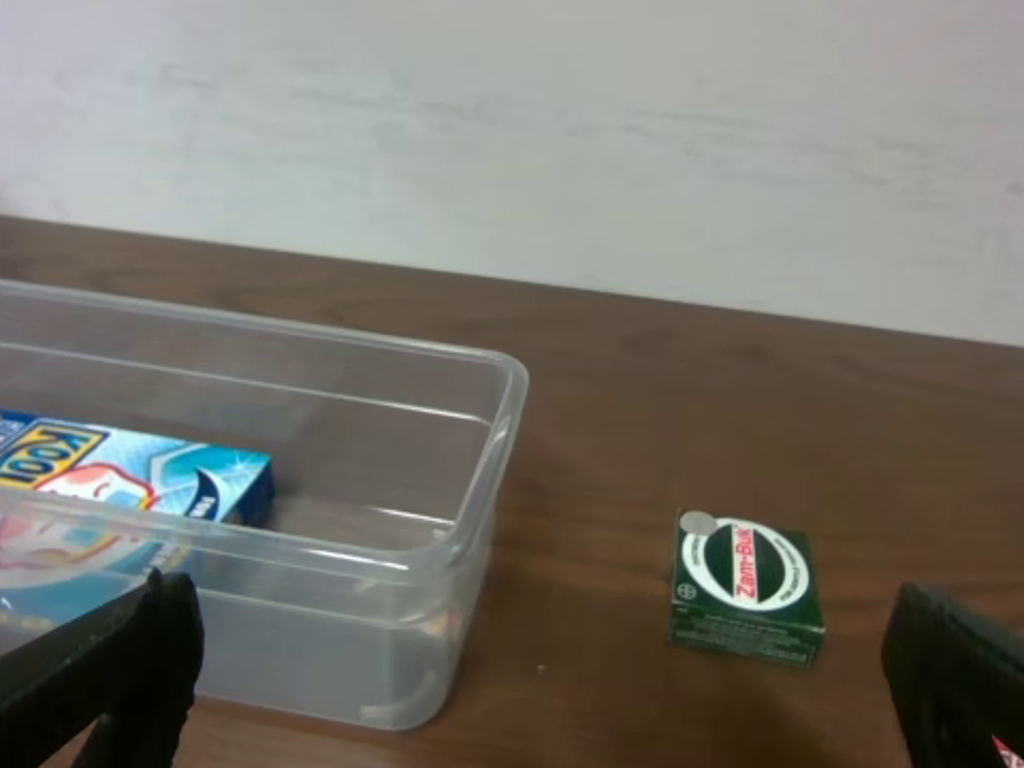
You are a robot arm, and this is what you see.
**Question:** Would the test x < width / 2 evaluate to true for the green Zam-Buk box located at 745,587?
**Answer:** No.

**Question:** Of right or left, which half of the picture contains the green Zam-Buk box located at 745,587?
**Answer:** Right.

